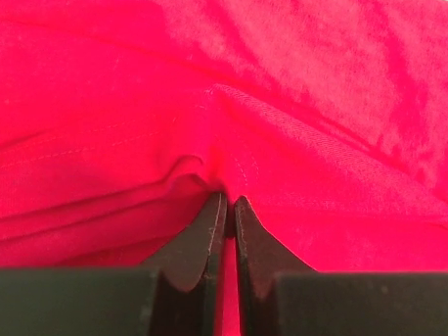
Which way to the fabric @ x=125, y=70 from the tool tip, left or right? -> left
What forward distance along the gripper's pointing direction separates the fingertips from the fabric @ x=125, y=70? (Unit: millimeters) -> roughly 40 mm
